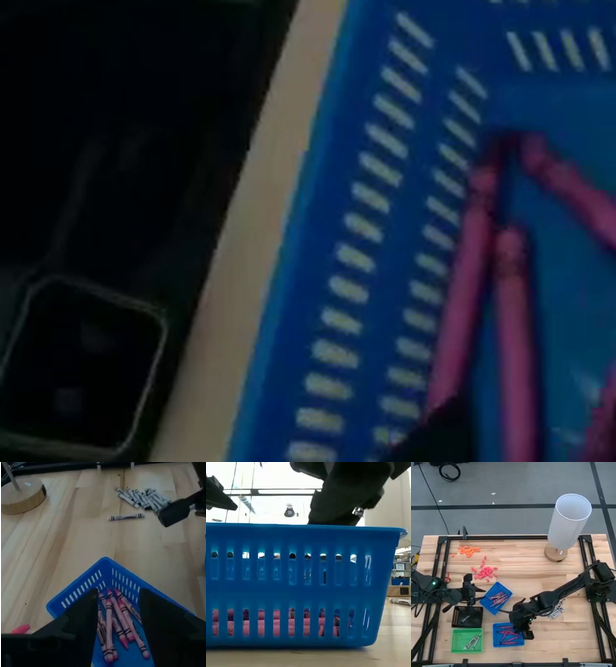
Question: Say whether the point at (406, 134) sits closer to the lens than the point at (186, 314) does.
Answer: Yes.

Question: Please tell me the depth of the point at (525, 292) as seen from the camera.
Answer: Around 18.4 cm.

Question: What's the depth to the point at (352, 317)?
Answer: Around 17.5 cm.

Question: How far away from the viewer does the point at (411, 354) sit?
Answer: Around 18.8 cm.

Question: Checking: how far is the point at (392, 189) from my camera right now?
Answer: Around 18.4 cm.

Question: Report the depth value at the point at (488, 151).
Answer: Around 20.3 cm.

